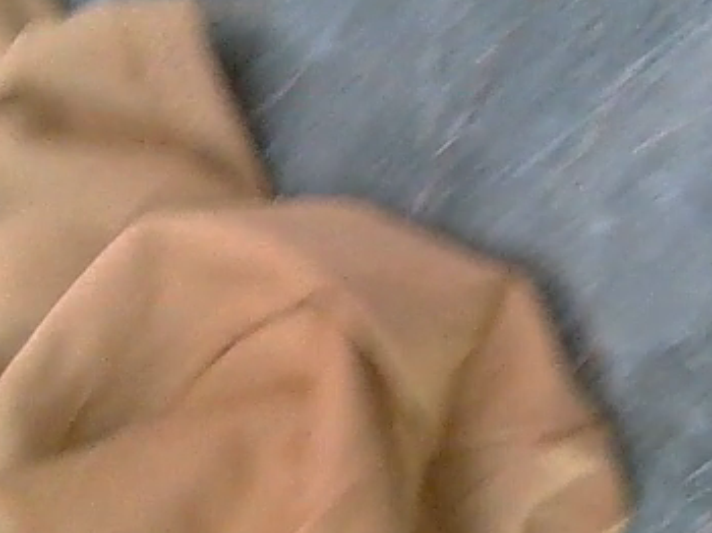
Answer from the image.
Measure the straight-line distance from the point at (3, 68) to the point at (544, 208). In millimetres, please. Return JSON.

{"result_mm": 115}

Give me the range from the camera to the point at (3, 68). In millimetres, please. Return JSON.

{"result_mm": 177}

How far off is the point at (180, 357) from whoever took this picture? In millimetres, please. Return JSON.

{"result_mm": 168}

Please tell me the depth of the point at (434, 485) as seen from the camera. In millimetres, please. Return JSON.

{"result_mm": 147}

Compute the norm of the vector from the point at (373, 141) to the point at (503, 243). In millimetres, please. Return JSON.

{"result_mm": 38}

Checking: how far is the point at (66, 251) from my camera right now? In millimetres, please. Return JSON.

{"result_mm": 179}

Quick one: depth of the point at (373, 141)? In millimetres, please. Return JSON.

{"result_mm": 178}

